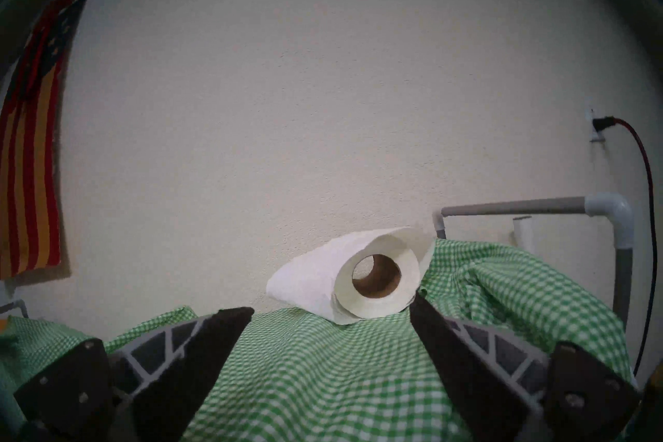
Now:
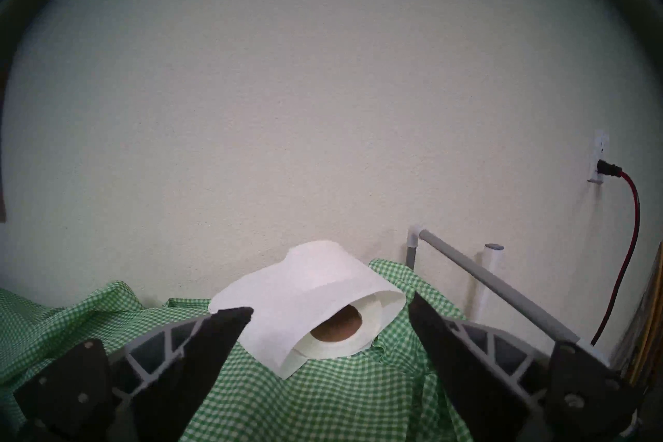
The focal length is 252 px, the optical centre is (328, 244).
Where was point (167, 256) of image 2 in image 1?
[225, 283]
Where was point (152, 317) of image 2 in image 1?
hidden
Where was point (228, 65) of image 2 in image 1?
[258, 122]
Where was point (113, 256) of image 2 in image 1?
[178, 291]
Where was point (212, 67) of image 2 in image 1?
[246, 125]
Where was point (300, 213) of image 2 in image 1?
[334, 225]
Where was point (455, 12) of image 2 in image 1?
[418, 39]
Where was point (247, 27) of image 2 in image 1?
[267, 92]
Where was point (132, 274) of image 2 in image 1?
[195, 305]
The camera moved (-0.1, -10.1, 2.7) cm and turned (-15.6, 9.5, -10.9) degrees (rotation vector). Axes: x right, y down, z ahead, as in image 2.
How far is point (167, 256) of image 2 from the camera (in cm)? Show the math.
In image 1: (225, 283)
Lens distortion: too large to triangulate
Depth ≈ 34.9 cm
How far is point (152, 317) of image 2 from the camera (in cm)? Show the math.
In image 1: hidden, so can't triangulate
Depth ≈ 26.7 cm
